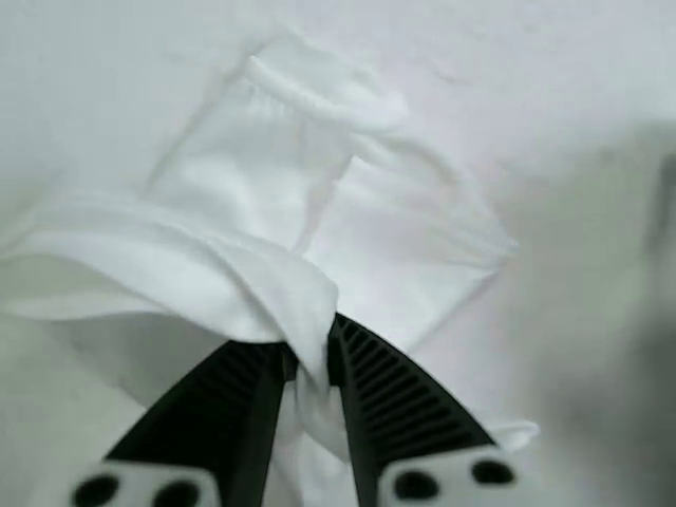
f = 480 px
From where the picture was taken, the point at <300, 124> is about 8.2 in away.
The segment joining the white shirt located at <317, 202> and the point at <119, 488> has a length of 6.1 in.
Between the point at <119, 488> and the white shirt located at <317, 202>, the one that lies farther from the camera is the white shirt located at <317, 202>.
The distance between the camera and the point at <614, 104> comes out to 7.9 in.
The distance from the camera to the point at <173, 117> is 8.4 in.
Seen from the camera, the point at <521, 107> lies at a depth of 8.0 in.
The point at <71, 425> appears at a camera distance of 9.5 in.
